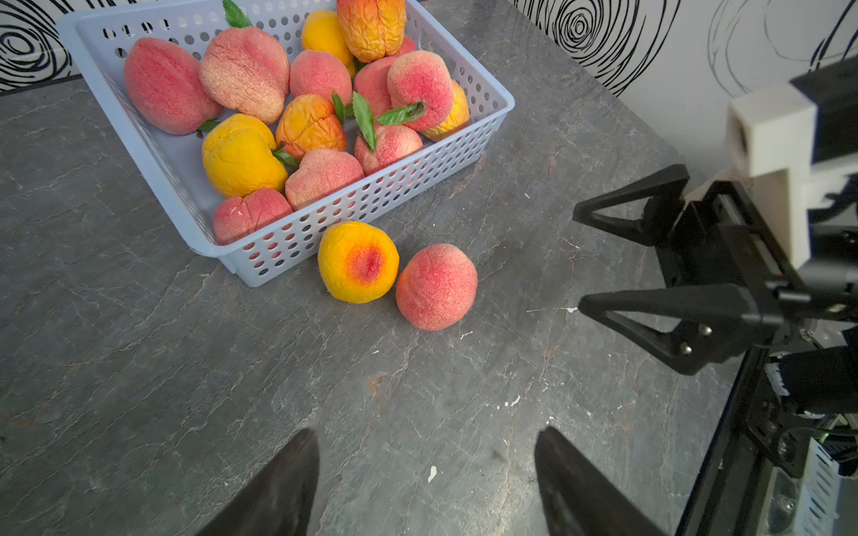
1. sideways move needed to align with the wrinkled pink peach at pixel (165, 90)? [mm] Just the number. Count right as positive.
-234
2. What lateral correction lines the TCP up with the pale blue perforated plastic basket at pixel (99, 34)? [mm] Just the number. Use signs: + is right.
-283
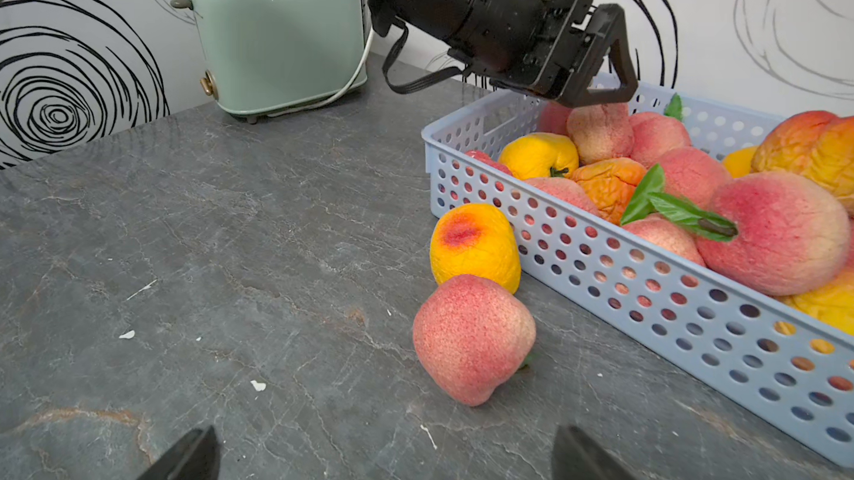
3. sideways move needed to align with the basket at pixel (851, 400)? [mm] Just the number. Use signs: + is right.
238
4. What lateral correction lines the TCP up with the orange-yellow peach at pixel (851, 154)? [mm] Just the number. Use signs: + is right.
297
